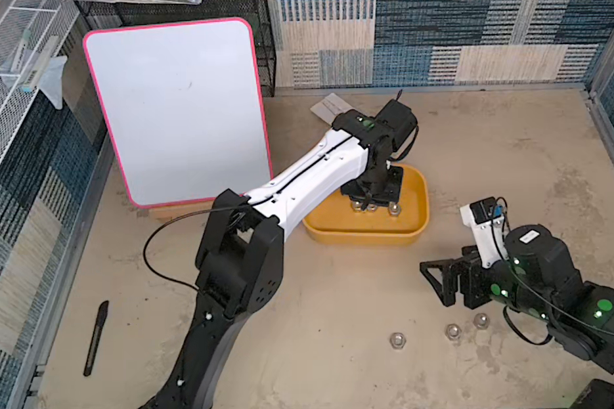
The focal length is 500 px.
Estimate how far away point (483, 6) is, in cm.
109.7
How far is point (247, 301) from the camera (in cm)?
56.7
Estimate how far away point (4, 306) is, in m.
0.837
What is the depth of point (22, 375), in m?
0.875
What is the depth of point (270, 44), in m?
1.145
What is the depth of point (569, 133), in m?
1.150
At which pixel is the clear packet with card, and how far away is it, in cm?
(328, 109), 118.0 cm
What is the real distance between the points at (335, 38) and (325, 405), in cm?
75.0
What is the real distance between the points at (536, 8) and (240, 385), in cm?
95.7
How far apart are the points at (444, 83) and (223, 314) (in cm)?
86.2
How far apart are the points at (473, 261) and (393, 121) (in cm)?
23.3
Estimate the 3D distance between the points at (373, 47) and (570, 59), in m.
0.480
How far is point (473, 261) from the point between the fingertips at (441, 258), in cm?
10.5
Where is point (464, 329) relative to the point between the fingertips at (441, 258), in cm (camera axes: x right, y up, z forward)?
5.5, -14.2, 7.6
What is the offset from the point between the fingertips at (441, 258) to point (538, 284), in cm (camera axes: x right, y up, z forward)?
7.8, 1.5, -19.0
